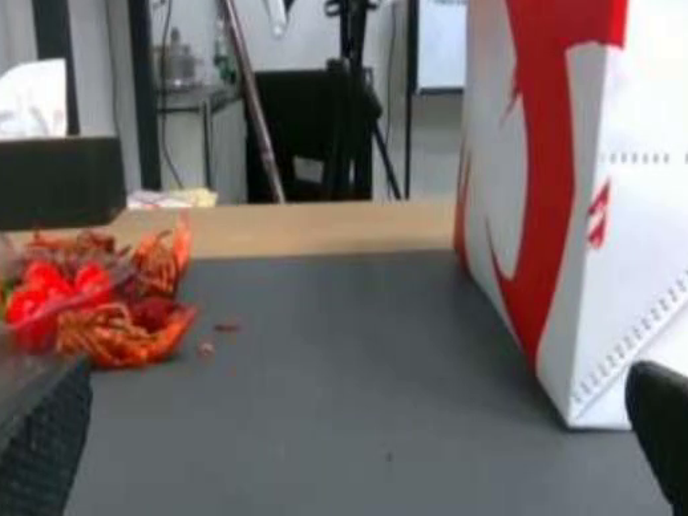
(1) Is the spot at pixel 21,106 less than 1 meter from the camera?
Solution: yes
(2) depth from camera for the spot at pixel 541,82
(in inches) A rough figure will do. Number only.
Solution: 13
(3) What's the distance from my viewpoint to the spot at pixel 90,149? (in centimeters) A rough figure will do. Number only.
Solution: 73
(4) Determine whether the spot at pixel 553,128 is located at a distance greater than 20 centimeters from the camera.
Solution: yes
